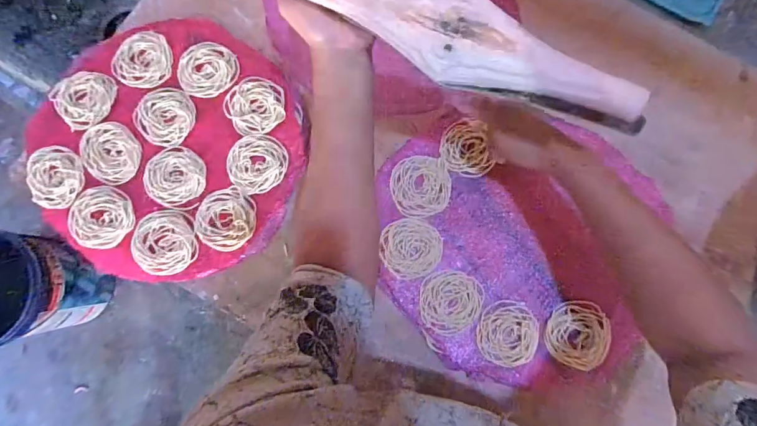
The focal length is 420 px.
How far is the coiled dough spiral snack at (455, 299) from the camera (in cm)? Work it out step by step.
Edge pixels: (447, 270), (447, 336)
Real span ≈ 8.0 cm
Apparent span = 336 − 270 = 66 px
Depth = focal length × real span / apparent span = 420 × 8.0 / 66 = 50.9 cm
